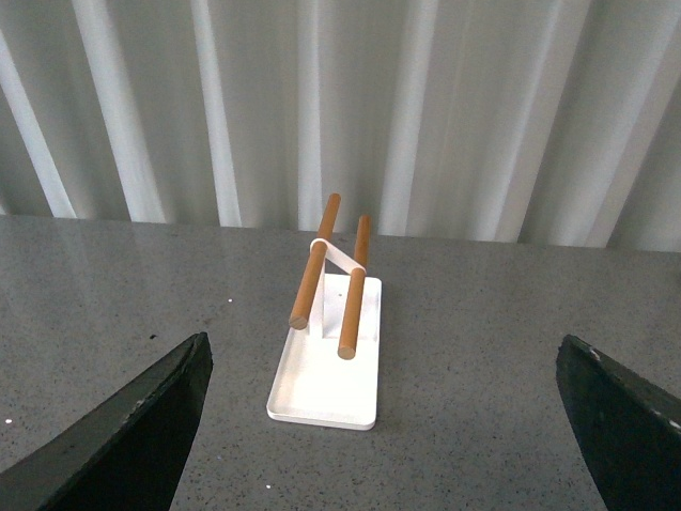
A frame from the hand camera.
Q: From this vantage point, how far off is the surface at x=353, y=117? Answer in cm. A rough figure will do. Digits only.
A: 66
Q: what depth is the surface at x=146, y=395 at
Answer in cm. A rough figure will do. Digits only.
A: 7
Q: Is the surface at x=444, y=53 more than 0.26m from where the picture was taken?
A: yes
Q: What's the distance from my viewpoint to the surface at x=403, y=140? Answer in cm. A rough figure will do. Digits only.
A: 66
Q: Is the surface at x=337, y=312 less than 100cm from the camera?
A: yes
